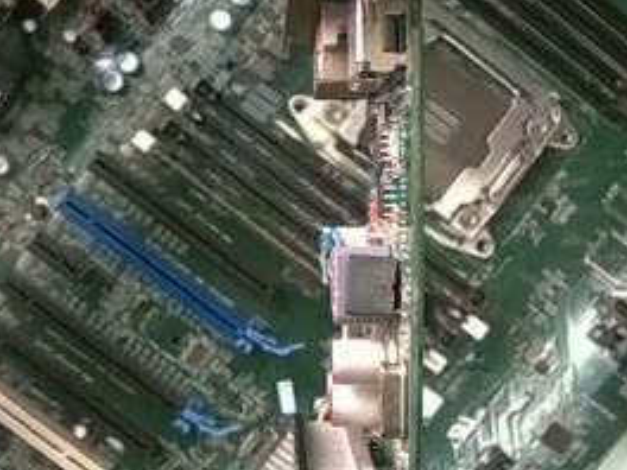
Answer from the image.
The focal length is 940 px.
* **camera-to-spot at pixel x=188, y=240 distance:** 37.3 cm.
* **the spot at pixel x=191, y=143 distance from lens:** 37.7 cm.
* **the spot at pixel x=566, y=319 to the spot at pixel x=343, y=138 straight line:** 11.9 cm.
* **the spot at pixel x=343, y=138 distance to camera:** 38.1 cm.
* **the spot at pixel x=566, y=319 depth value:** 38.8 cm.
